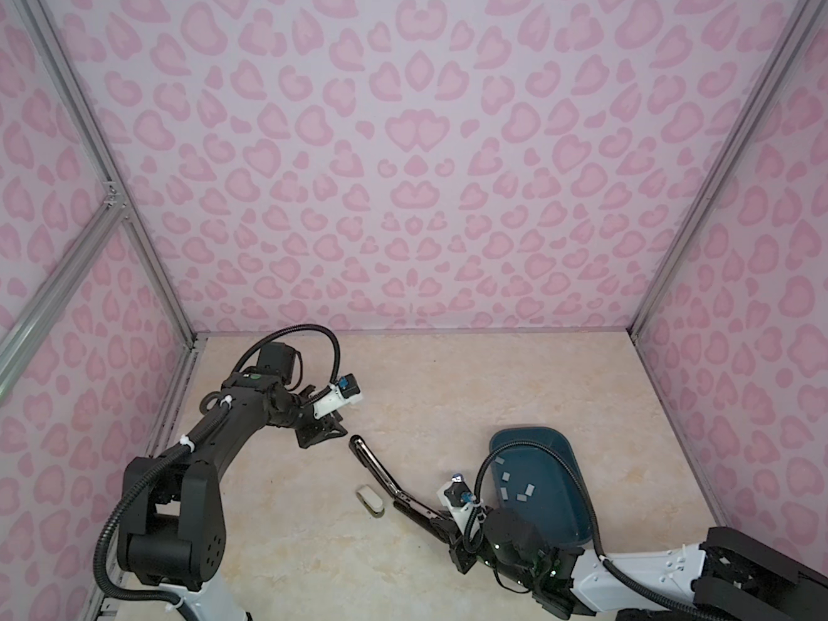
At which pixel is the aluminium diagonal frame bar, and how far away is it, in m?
(79, 254), 0.815 m
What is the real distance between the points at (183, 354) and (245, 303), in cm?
23.2
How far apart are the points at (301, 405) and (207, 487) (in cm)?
31.2
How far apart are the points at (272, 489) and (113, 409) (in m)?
0.365
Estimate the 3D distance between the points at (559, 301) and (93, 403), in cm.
107.8
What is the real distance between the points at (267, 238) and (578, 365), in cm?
81.4
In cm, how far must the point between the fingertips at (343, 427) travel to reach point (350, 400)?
11.1
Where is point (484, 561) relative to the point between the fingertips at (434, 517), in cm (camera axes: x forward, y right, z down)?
-11.5, 6.6, 3.4
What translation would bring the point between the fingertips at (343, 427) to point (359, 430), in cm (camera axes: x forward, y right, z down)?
14.1, 2.3, 2.4
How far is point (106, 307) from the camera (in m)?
0.943
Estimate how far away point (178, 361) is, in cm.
124.2
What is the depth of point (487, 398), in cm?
109.9
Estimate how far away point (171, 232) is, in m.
1.039
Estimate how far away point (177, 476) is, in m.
0.508
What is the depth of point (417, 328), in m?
1.263
